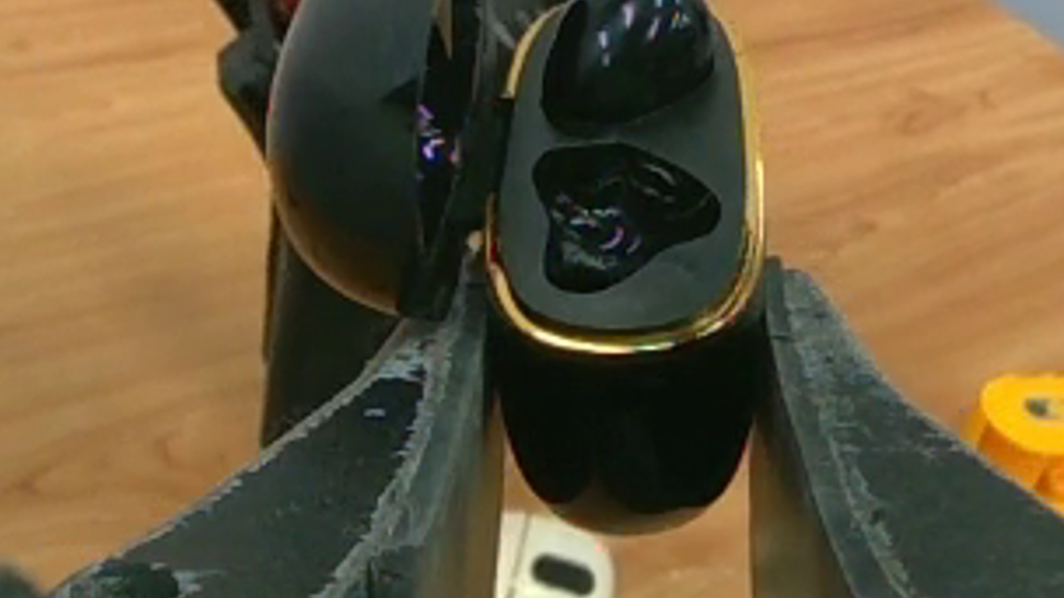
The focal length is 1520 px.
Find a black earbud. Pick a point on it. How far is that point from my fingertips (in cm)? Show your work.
Where the fingertips would meet: at (635, 297), depth ~ 14.9 cm
Black earbud: at (628, 61), depth ~ 13.3 cm
Forward = object depth - fingertip depth = 13.3 - 14.9 = -1.6 cm
Right of the fingertips ~ -0.1 cm
Down from the fingertips ~ -2.3 cm
Total distance = sqrt(forward**2 + right**2 + down**2) = sqrt((-1.6)**2 + (-0.1)**2 + (-2.3)**2) = 2.8 cm
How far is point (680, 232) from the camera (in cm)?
12.3
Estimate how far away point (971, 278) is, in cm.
65.9
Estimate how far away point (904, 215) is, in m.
0.687
